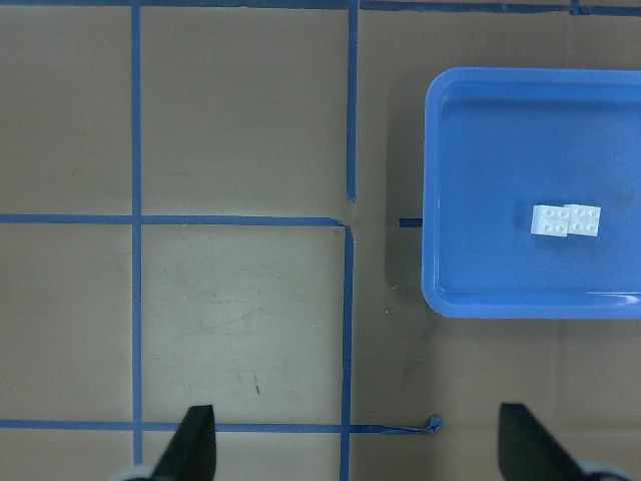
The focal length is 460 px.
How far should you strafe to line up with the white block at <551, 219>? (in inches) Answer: Roughly 9.2 in to the right for the white block at <551, 219>.
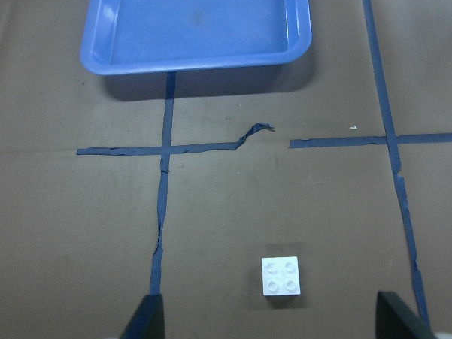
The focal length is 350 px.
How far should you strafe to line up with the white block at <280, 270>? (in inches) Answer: Roughly 0.8 in to the right for the white block at <280, 270>.
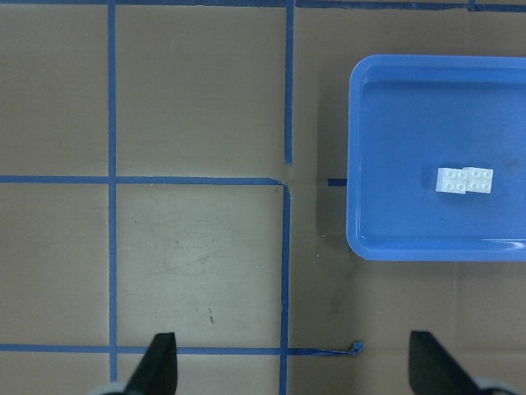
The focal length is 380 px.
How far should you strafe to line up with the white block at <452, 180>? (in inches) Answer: Roughly 9.2 in to the right for the white block at <452, 180>.
